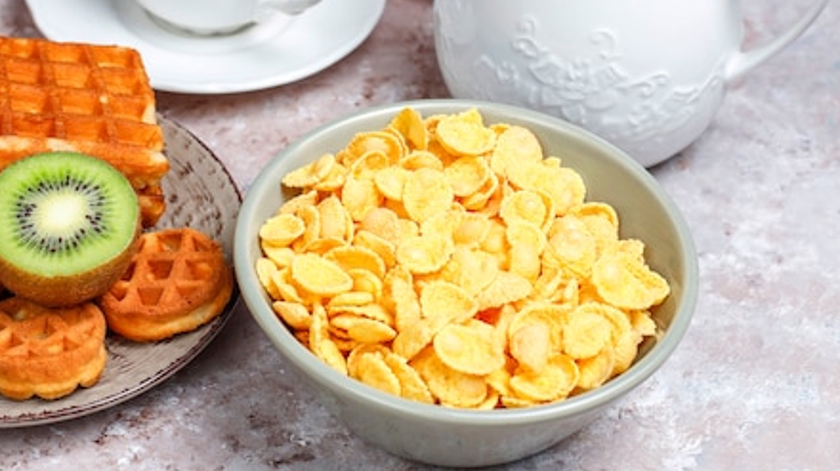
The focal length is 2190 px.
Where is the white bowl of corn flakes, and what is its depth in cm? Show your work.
Position in the image: (464, 275)
Edges: (235, 248), (693, 306)
Size in the image = sqrt((693 - 235)^2 + (306 - 248)^2) = 462 px
True size ≈ 16.1 cm
Depth = focal length * true size / size in the image = 2190 * 16.1 / 462 = 76.3 cm
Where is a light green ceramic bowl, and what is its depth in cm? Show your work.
Position in the image: (480, 424)
Edges: (266, 332), (697, 264)
Size in the image = sqrt((697 - 266)^2 + (332 - 264)^2) = 436 px
True size ≈ 14.9 cm
Depth = focal length * true size / size in the image = 2190 * 14.9 / 436 = 74.8 cm
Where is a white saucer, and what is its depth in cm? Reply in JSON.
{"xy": [188, 60], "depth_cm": 92.2}
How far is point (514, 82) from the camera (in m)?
0.844
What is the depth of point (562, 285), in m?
0.761
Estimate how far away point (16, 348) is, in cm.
75.3
